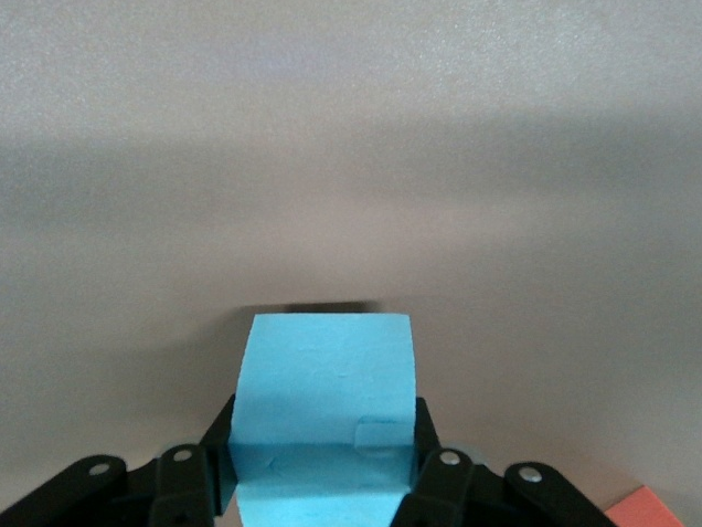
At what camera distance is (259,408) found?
129 mm

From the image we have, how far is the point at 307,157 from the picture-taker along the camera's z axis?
0.531ft

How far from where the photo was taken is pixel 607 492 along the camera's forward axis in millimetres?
244

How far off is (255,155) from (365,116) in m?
0.043

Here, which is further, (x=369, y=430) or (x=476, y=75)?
(x=476, y=75)

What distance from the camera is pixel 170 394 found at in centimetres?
18.9

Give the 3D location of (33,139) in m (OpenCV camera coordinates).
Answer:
(-0.111, -0.043, 0.149)

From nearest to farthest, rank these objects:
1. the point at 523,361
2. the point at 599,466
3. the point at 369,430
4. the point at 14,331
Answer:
the point at 369,430 < the point at 14,331 < the point at 523,361 < the point at 599,466

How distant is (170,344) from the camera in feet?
0.594

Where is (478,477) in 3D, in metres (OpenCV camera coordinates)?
(0.033, 0.056, 0.111)

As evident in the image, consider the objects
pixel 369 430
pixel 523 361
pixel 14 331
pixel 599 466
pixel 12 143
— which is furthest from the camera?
pixel 599 466

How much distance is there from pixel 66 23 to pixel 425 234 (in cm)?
14.5

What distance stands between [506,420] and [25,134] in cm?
23.9

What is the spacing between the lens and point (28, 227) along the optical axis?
0.159m

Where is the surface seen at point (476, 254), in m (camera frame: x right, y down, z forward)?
(0.054, -0.004, 0.183)

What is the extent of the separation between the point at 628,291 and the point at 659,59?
3.89 inches

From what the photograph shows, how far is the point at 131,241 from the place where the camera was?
16.5 cm

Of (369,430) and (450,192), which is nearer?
(369,430)

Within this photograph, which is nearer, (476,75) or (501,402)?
(476,75)

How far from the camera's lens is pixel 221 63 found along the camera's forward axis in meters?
0.148

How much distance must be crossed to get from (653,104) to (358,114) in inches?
4.72

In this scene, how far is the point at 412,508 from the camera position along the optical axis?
87 mm

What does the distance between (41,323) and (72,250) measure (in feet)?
0.115
